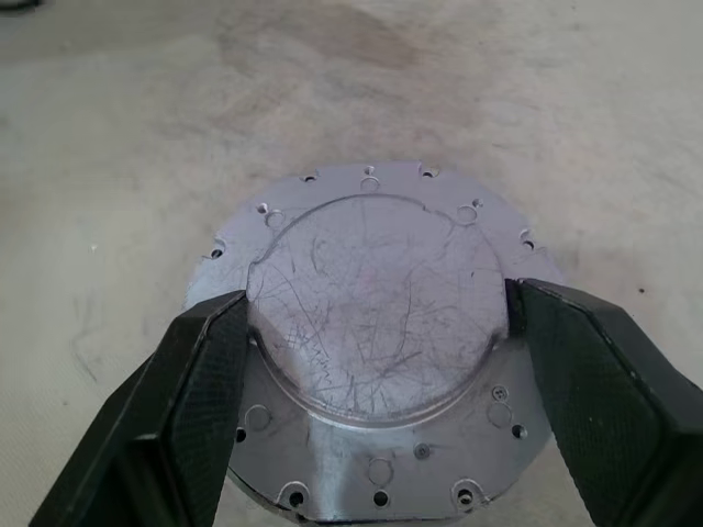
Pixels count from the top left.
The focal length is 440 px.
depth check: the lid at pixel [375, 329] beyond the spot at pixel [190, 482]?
Yes
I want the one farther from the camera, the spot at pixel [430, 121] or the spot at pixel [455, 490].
I think the spot at pixel [430, 121].
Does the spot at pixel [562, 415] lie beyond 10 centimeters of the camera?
No
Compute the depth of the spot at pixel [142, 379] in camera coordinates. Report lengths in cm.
Estimated at 6.4 centimeters.
